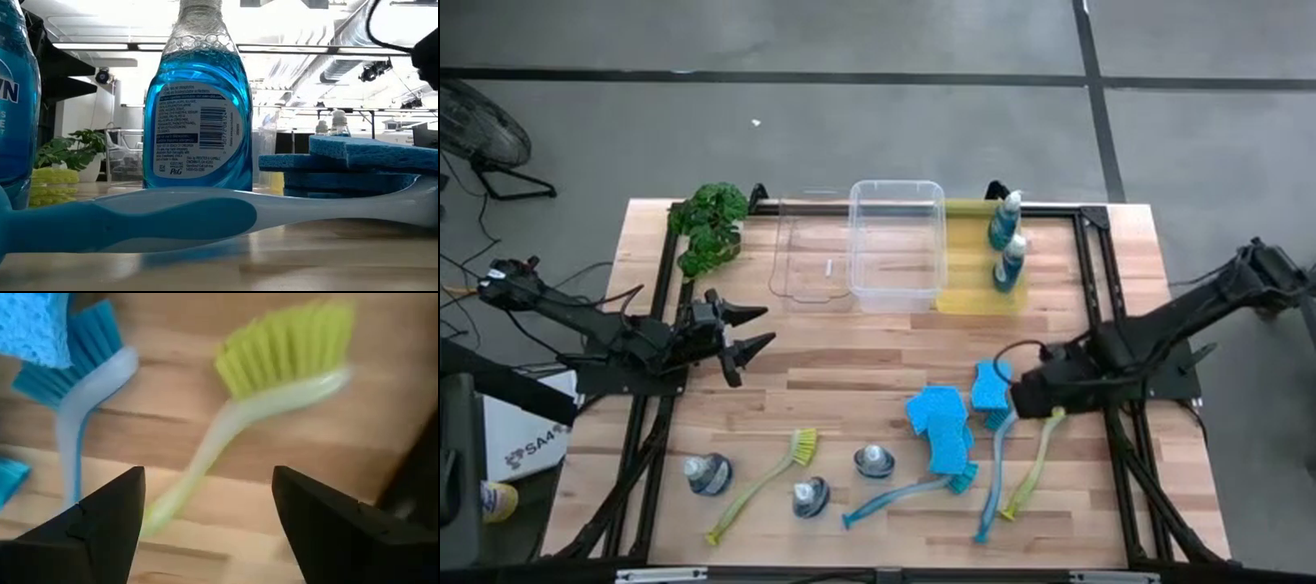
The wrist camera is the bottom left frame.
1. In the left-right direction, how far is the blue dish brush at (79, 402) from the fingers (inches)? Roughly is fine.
Centering the tool tip on the blue dish brush at (79, 402) calls for a sideways translation of 3 in to the left.
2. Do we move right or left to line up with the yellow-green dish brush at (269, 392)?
Aligning the TCP with the yellow-green dish brush at (269, 392) requires a shift to the right.
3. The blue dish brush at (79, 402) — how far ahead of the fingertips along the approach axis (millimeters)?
The blue dish brush at (79, 402) lies ahead of the gripper tips, along the gripper axis, by 57 mm.
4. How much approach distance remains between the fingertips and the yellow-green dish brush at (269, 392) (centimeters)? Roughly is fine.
Along where the gripper points, the separation between its tips and the yellow-green dish brush at (269, 392) is 5 cm.
